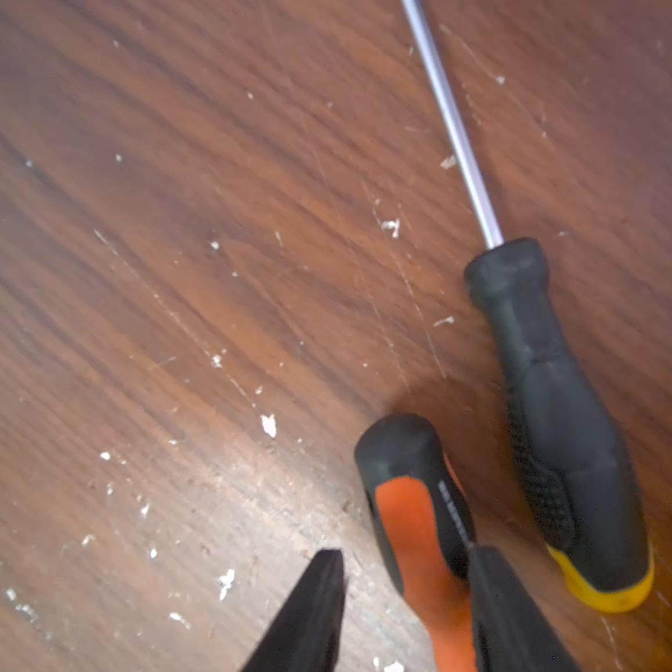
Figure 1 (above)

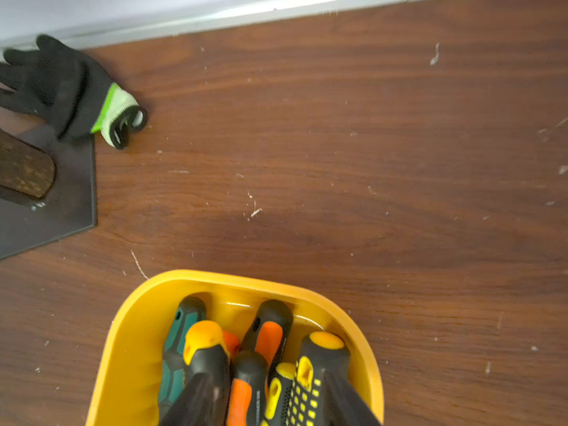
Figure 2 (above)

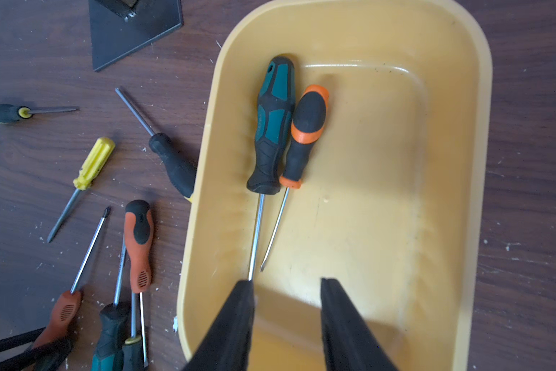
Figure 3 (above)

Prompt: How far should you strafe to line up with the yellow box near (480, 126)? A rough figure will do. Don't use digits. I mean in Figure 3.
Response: right: one hundred two millimetres

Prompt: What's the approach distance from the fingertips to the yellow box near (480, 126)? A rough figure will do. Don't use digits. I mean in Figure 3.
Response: fifty-four millimetres

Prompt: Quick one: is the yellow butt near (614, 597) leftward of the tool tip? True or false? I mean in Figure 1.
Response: false

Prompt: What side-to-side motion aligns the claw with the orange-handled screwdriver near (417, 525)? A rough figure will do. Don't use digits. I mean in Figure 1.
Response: right: six millimetres

